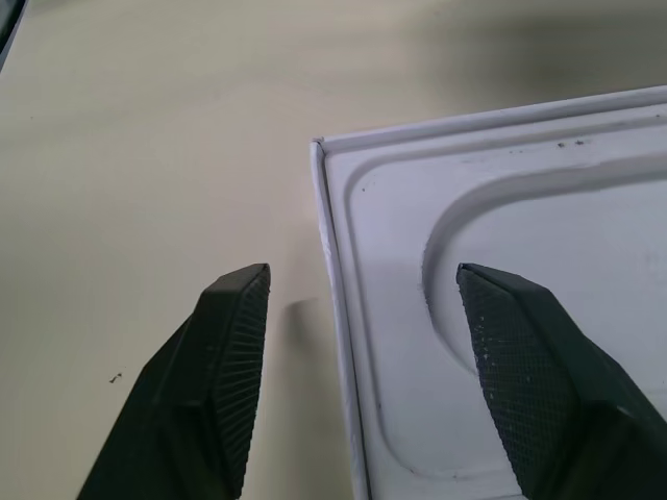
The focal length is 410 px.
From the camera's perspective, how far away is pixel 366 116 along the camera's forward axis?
14.0cm

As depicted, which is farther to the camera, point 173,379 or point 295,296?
point 295,296

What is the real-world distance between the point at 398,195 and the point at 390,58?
0.232ft

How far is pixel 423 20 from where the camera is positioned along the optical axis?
0.167 meters

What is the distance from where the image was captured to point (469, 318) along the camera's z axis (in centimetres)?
9.4

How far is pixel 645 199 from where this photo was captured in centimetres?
11.5

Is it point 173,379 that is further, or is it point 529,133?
point 529,133

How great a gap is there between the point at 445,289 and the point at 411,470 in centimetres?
4.6

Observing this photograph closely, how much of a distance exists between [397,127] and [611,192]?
0.064 meters

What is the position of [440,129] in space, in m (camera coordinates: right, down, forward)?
(0.034, -0.037, 0.126)

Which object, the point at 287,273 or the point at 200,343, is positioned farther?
the point at 287,273

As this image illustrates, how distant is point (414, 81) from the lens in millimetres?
147

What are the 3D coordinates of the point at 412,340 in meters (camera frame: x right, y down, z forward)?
(0.020, 0.022, 0.100)

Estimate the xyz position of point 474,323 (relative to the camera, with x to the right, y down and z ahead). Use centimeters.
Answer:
(3.2, 1.6, 8.9)

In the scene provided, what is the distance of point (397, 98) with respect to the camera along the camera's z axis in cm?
14.3

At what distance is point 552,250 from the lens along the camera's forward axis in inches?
4.42

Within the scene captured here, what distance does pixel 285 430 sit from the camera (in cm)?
9.3

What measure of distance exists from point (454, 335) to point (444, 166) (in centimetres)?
5.0

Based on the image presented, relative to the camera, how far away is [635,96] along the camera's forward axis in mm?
123

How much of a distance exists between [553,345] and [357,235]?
0.059 m

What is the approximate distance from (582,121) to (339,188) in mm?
76
